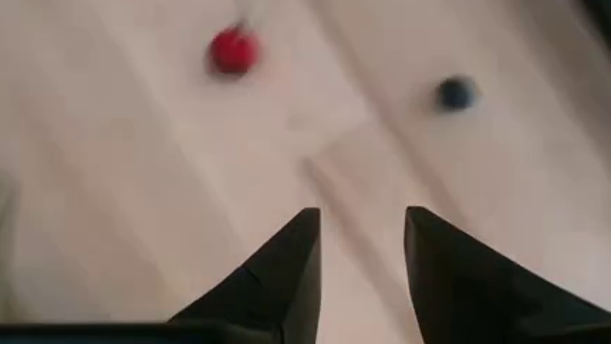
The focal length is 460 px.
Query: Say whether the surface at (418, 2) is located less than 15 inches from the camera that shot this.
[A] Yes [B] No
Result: A
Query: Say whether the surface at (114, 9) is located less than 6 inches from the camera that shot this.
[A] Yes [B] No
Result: B
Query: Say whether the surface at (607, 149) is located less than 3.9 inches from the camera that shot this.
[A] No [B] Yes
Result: A
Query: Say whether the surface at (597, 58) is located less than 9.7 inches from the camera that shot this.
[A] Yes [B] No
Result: A
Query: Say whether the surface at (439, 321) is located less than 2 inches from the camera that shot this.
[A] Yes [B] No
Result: B
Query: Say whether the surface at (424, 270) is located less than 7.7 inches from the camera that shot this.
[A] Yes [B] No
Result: A
